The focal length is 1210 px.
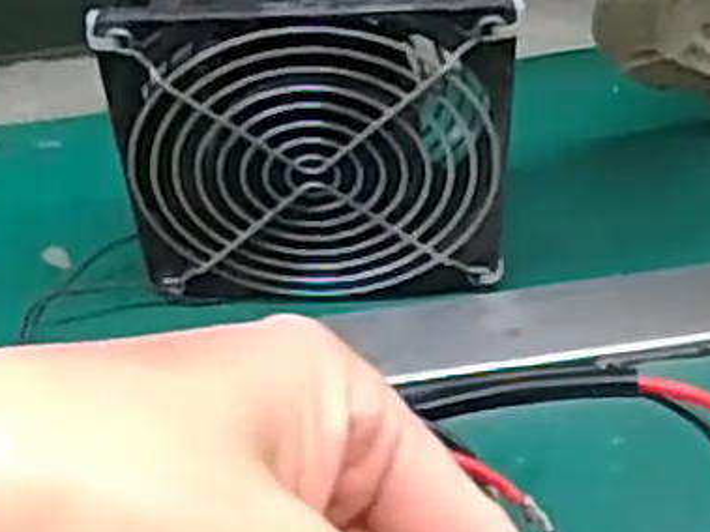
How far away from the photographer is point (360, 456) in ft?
0.64

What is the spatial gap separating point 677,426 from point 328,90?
0.15 meters

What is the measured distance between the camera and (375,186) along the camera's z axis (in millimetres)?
377

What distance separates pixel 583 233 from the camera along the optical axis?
0.45 m

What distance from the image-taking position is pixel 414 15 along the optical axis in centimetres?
33.3

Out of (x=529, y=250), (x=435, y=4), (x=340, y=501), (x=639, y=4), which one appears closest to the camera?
(x=340, y=501)

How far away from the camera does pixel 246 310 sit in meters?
0.42

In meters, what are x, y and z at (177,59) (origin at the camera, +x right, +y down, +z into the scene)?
(-0.050, -0.059, 0.340)

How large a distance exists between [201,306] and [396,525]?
0.23 meters

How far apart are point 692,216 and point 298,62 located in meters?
0.19

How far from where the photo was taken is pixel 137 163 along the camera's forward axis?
1.193 ft

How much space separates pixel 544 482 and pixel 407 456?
0.618 feet

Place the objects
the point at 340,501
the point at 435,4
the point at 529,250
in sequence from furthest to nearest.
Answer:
the point at 529,250, the point at 435,4, the point at 340,501

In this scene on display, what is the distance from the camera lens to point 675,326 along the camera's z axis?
40.2 centimetres

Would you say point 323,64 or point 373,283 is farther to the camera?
point 373,283

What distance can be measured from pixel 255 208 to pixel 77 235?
0.310 ft

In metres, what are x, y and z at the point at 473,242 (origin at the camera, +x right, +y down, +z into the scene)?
(0.039, -0.008, 0.398)

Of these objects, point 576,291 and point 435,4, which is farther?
point 576,291

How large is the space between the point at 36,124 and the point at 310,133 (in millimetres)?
169

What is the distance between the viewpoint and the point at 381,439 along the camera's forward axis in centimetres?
19.7

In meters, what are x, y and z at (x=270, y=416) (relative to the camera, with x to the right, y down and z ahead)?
(-0.013, 0.023, 0.183)

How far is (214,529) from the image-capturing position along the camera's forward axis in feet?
0.52

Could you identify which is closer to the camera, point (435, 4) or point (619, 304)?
point (435, 4)
